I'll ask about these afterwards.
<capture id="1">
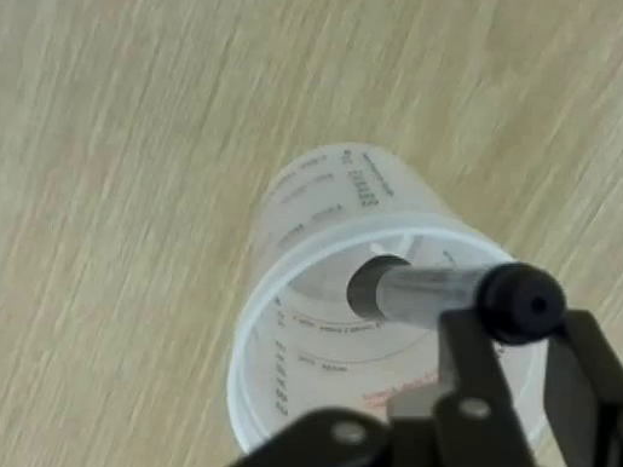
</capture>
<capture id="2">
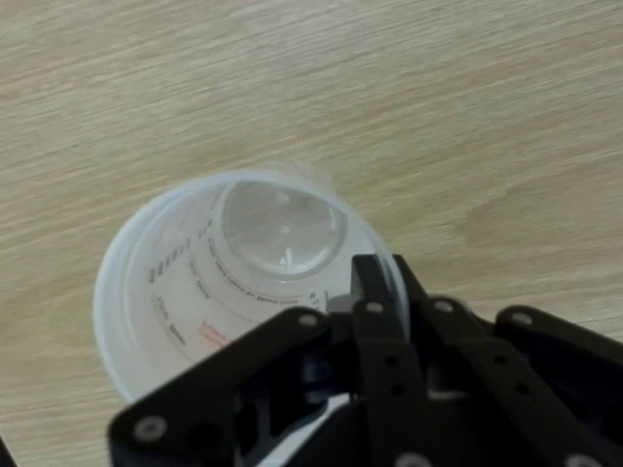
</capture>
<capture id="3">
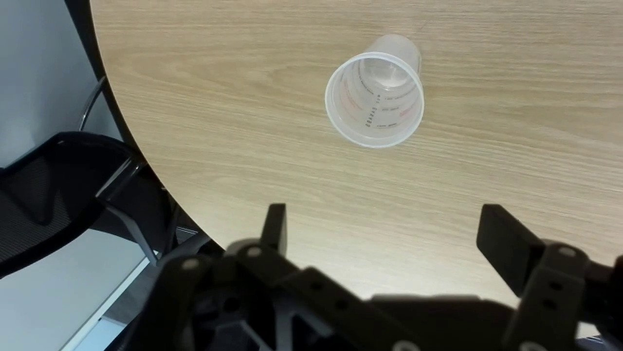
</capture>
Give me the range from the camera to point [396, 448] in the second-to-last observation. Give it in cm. About 7.2 cm.
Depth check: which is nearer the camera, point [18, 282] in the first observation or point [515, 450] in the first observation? Should be point [515, 450] in the first observation.
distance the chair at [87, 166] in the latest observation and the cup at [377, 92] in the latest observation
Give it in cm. About 95.7 cm, straight-line.
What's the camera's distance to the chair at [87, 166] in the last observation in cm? The depth is 104.0 cm.
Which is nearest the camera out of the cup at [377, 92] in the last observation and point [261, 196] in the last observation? It looks like the cup at [377, 92] in the last observation is nearer.
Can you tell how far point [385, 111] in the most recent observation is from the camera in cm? Close to 40.1 cm.
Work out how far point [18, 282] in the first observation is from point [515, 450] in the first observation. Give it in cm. Roughly 25.1 cm.
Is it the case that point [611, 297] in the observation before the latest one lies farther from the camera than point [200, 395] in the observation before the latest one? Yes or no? Yes
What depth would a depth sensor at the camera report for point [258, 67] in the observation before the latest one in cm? About 21.3 cm from the camera.
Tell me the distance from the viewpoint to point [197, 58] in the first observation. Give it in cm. Around 30.3 cm.
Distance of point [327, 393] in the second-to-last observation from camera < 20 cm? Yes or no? Yes
